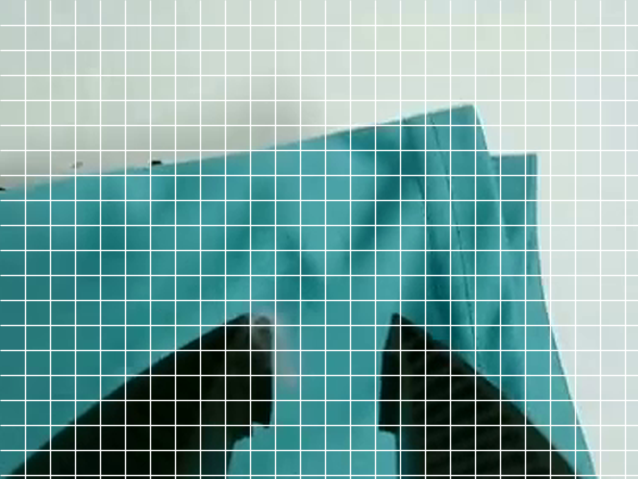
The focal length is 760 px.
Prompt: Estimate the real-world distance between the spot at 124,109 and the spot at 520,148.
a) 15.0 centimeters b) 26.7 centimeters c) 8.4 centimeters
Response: a

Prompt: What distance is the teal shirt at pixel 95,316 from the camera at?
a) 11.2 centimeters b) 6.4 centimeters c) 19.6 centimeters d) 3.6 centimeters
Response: c

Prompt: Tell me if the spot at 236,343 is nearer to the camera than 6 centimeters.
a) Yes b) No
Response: b

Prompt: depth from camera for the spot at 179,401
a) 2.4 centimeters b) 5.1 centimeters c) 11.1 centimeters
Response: c

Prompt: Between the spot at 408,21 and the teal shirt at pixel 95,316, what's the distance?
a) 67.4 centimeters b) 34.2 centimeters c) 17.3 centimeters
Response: c

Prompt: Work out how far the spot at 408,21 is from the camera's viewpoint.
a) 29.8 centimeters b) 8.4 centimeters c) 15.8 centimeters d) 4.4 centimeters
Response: a

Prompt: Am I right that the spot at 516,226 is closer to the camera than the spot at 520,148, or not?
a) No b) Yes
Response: b

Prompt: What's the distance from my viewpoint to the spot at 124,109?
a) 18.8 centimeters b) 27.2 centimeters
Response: b

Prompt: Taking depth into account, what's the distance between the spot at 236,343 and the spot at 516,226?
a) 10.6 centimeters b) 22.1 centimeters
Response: a

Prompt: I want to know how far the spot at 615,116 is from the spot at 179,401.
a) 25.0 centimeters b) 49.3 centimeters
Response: a

